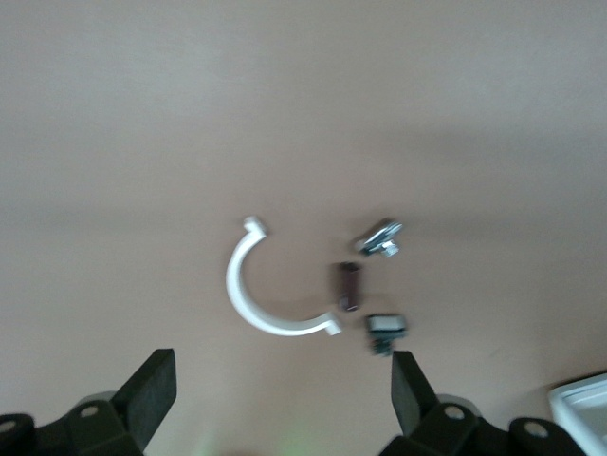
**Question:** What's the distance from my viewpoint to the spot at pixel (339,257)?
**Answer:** 496 millimeters.

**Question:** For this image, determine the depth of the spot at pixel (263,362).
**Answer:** 555 millimeters.

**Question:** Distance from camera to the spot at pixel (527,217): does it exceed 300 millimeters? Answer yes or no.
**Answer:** Yes.

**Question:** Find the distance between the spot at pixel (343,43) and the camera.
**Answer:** 409 millimeters.

